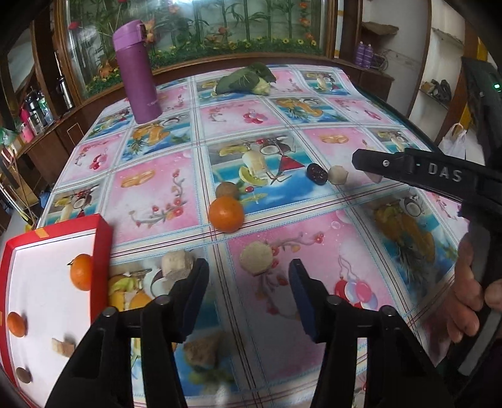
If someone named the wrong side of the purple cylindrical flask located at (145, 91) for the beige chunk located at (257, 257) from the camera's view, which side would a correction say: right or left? Right.
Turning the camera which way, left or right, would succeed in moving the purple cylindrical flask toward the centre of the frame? Left.
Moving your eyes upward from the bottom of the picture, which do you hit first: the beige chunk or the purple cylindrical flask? The beige chunk.
